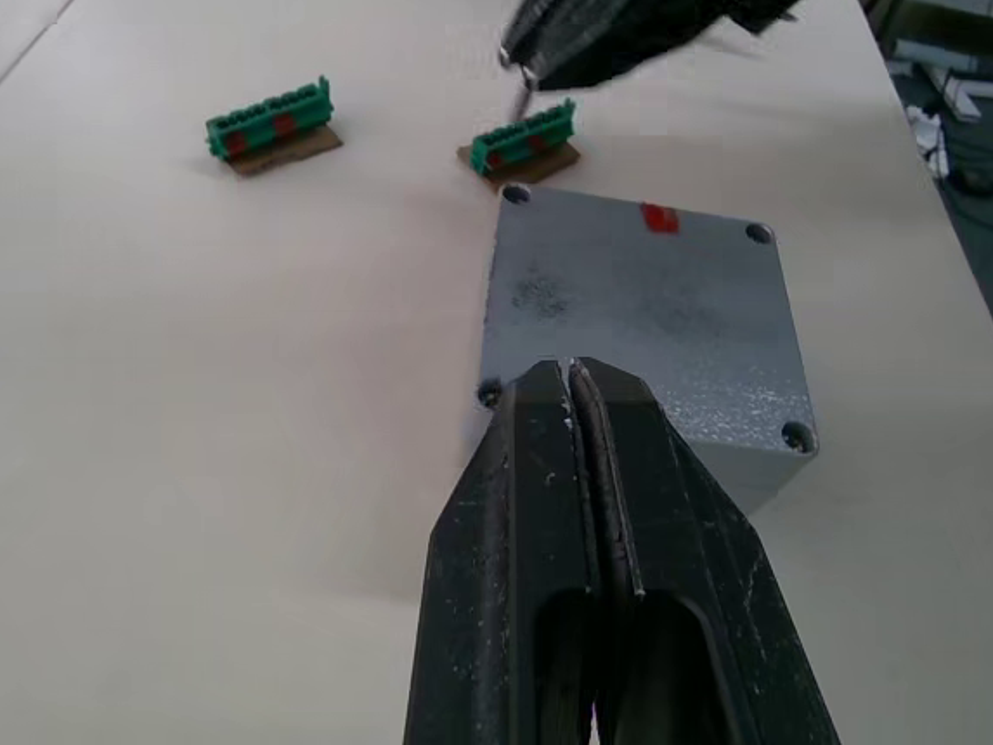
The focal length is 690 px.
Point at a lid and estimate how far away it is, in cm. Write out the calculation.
Pixel: (642, 285)
Endpoints: (488, 294), (796, 343)
Size in pixels = √((796 - 488)² + (343 - 294)²) = 312 px
Physical size ≈ 7.3 cm
Distance = focal length × physical size / size in pixels = 690 × 7.3 / 312 = 16.1 cm
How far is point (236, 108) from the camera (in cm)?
25.2
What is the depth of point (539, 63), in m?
0.143
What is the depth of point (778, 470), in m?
0.150
